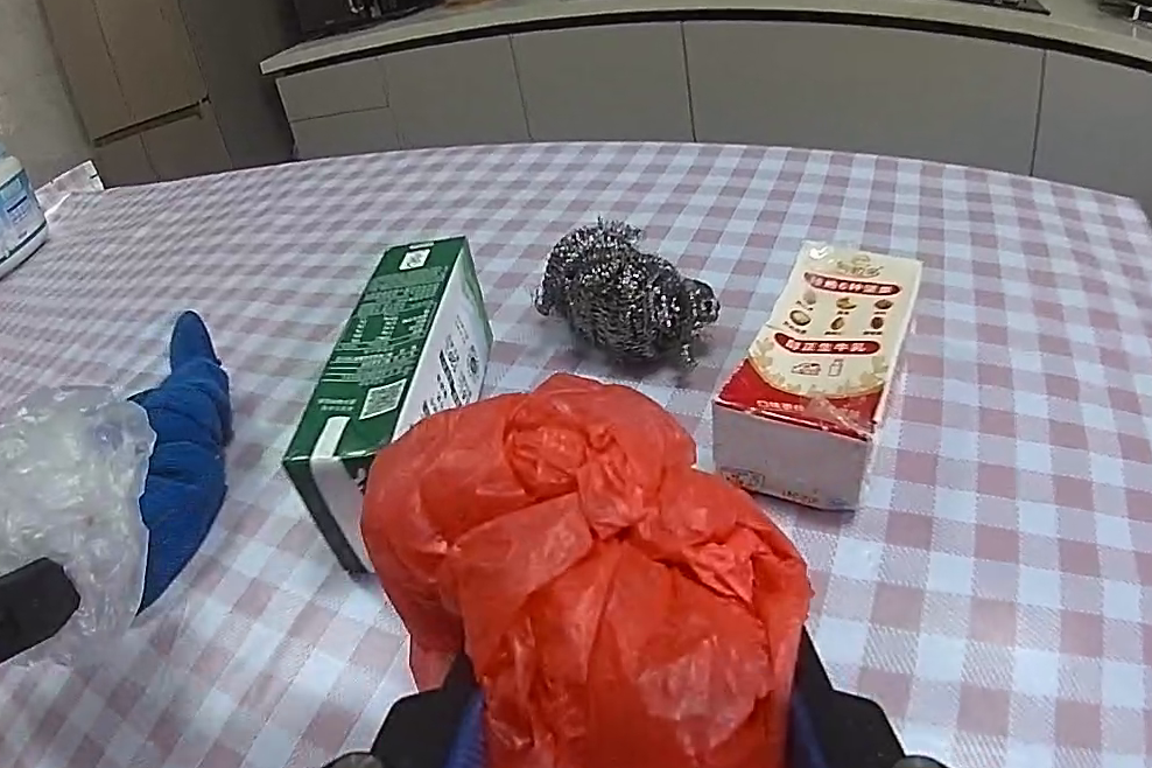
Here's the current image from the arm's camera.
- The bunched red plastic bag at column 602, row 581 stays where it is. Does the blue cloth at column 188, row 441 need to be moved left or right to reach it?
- right
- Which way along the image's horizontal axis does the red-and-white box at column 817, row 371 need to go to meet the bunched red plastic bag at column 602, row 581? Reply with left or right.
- left
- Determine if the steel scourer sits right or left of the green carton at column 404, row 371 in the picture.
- right
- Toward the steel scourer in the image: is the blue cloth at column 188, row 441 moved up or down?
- up
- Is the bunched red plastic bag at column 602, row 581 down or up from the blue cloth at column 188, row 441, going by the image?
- down
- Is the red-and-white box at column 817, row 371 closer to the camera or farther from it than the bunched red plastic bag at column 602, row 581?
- farther
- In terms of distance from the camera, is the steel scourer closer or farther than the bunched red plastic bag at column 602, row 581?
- farther
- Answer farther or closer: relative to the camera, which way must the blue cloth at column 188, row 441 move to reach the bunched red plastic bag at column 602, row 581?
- closer
